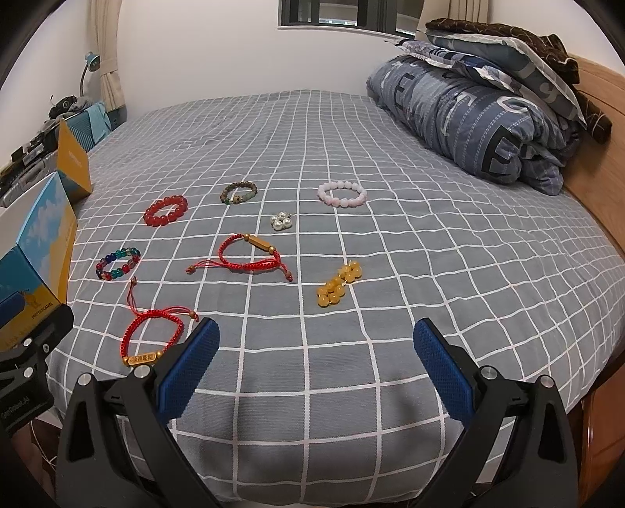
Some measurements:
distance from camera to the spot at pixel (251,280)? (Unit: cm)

22.6 centimeters

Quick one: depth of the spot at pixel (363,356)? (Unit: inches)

6.6 inches

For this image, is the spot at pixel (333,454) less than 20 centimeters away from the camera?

yes

